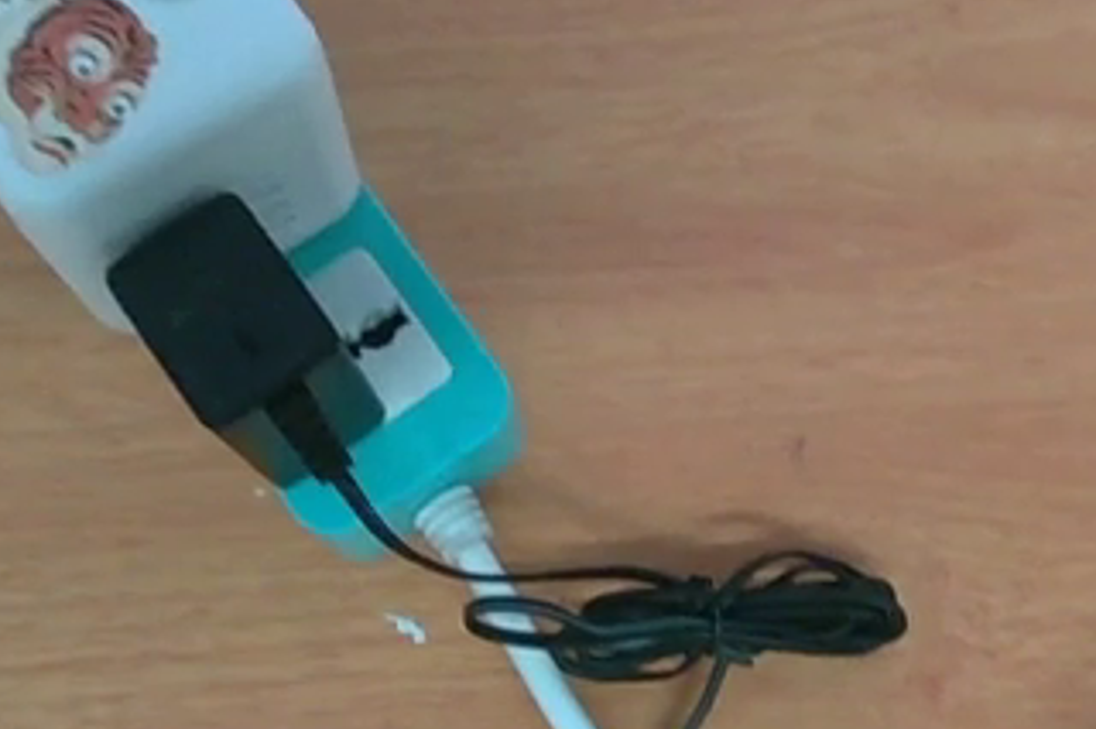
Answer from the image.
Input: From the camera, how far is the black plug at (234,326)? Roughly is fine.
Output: 8 in or so.
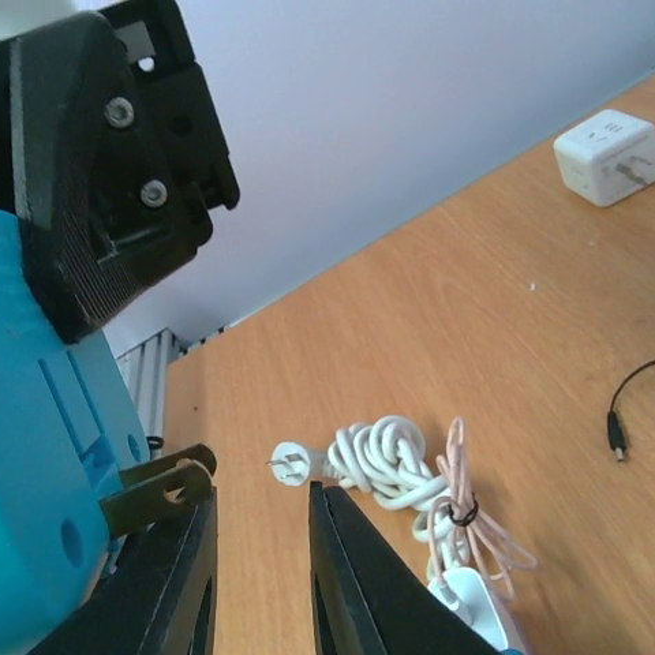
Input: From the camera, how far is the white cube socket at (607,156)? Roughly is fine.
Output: 17 in or so.
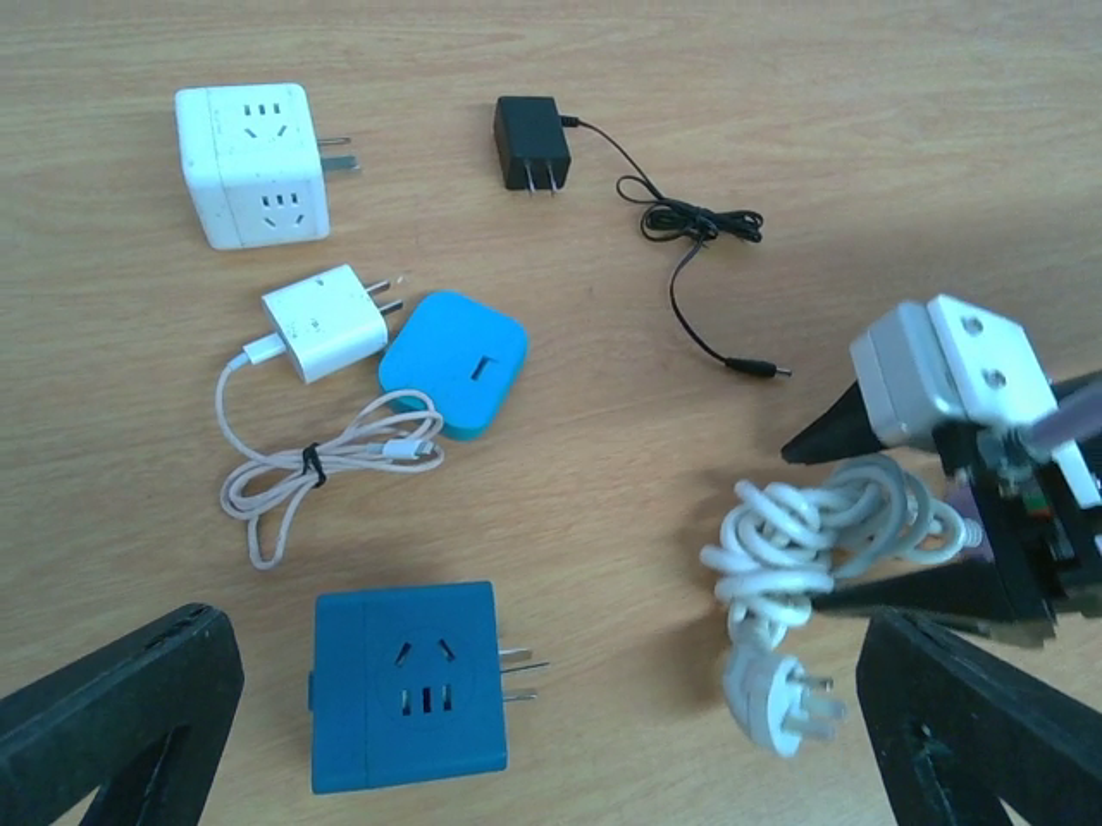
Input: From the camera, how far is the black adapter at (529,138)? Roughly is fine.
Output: 15 in or so.
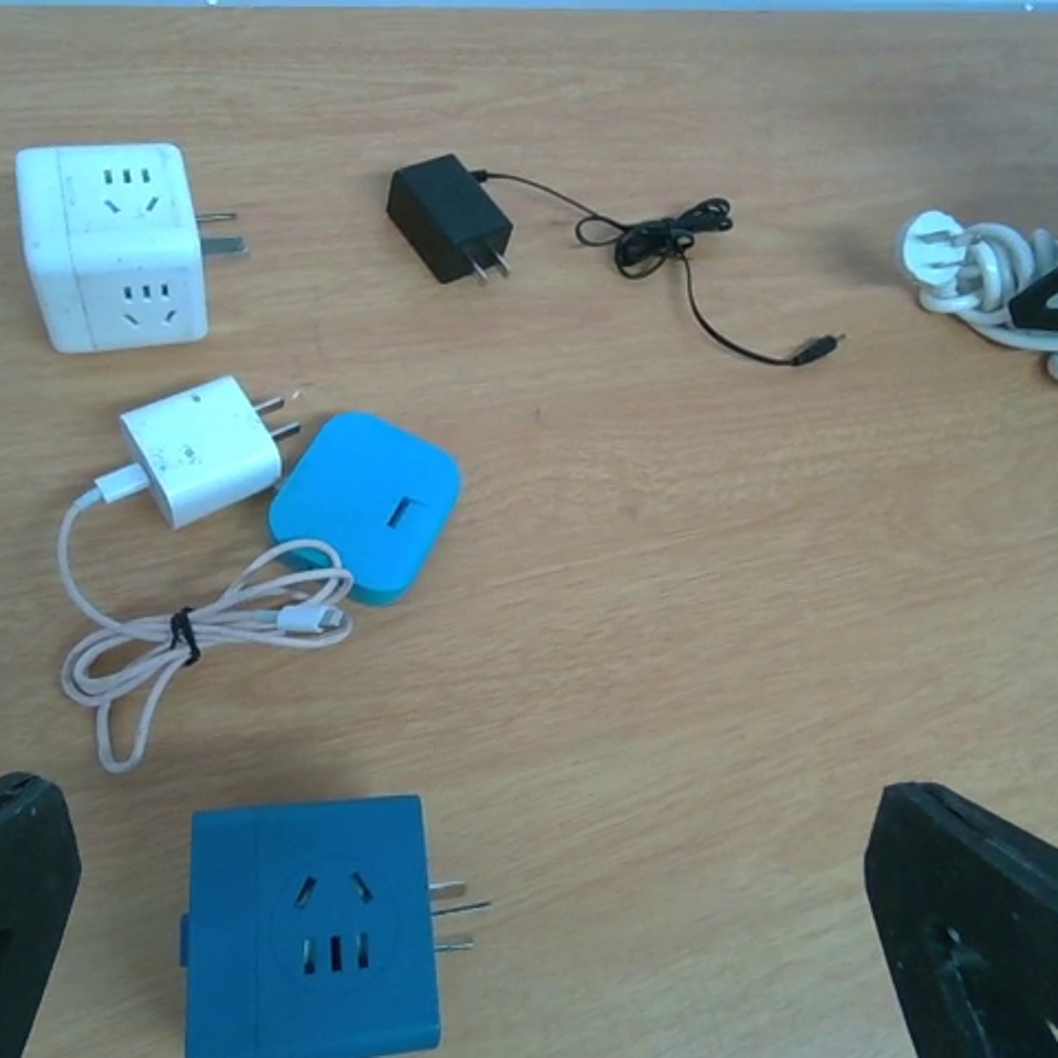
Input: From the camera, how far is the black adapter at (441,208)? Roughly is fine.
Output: 15 in or so.
